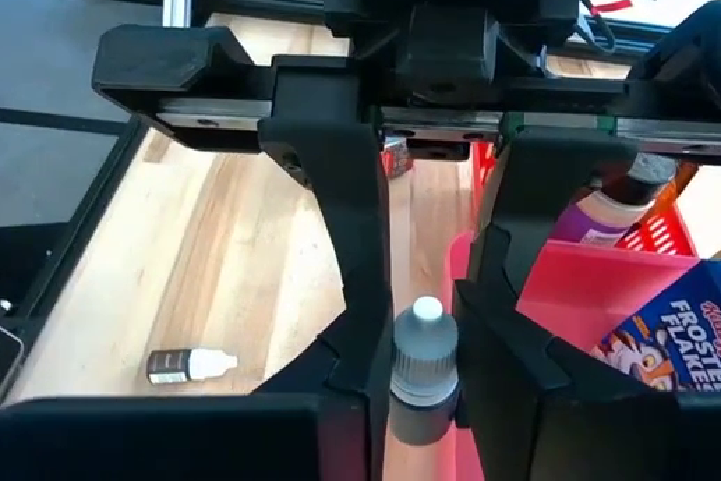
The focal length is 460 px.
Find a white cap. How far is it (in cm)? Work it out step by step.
Position in the image: (212, 361)
Edges: (188, 364), (237, 364)
Size in pixels = 237 - 188 = 49 px
True size ≈ 2.7 cm
Depth = focal length * true size / size in pixels = 460 * 2.7 / 49 = 25.3 cm
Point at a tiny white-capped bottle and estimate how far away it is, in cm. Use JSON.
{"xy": [175, 364], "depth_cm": 26.1}
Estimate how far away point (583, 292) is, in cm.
31.8
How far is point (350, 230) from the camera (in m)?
0.117
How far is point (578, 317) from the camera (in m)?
0.328
